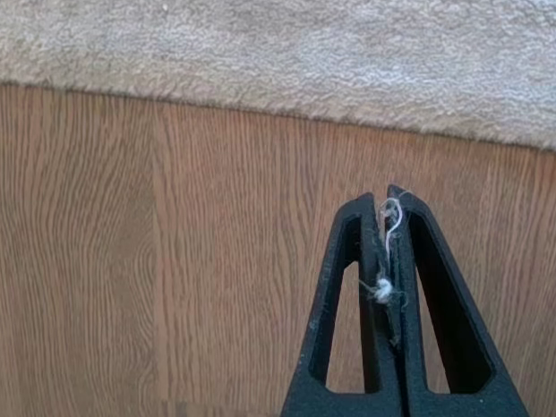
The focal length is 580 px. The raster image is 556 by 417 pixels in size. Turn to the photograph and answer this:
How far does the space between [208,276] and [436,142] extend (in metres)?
0.218

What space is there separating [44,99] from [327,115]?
216 millimetres

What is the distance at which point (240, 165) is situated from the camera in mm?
460

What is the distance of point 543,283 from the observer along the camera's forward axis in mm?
458

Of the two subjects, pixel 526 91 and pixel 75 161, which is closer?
pixel 526 91

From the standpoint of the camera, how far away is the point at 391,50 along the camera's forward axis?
1.331 ft

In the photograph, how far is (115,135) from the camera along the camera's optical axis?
0.466m

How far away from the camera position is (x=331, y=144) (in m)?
0.443

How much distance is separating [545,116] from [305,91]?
0.564ft

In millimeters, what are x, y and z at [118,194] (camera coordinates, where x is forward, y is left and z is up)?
(482, 127, 10)

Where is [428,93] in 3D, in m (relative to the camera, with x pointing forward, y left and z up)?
(0.410, -0.107, 0.081)

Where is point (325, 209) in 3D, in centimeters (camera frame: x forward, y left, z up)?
(46.1, -3.8, -0.2)

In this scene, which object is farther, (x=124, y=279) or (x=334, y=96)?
(x=124, y=279)

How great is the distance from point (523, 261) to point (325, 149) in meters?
0.185

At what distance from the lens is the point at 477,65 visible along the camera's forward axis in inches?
15.77

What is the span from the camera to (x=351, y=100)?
420 mm

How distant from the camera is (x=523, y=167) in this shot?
429mm

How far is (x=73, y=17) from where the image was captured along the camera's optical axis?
1.410ft

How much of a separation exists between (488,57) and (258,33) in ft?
0.528

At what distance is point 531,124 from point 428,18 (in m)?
0.105

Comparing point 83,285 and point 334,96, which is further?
point 83,285
